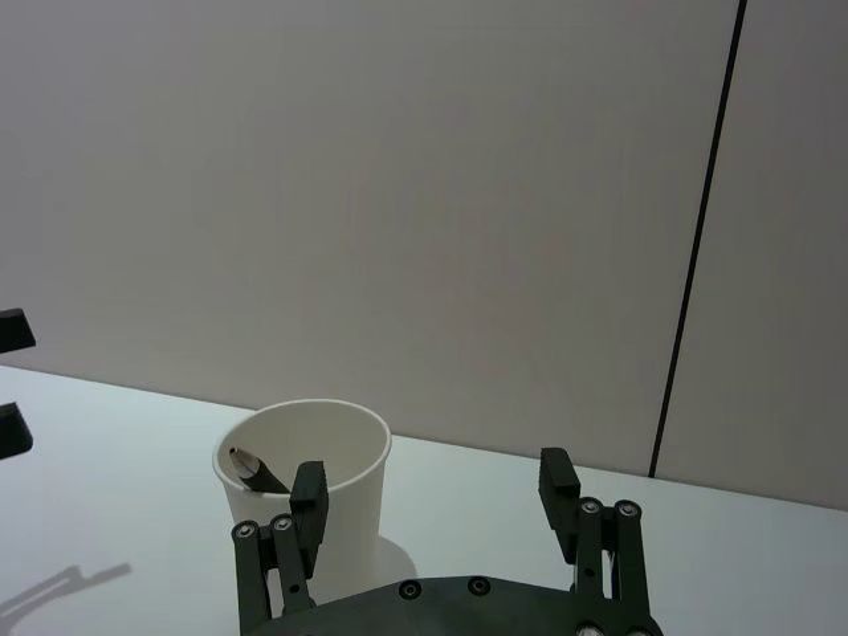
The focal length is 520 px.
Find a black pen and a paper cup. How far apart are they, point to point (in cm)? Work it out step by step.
Black pen: pixel (252, 469), depth ≈ 22.1 cm
Paper cup: pixel (339, 433), depth ≈ 30.5 cm
Gap across the image ≈ 2.4 cm
Depth gap = 30.5 − 22.1 = 8.4 cm
Distance = √(gap across the image² + depth gap²) = √(2.4² + 8.4²) = 8.7 cm
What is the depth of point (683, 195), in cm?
34.3
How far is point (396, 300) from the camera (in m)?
0.431
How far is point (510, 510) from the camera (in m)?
0.386
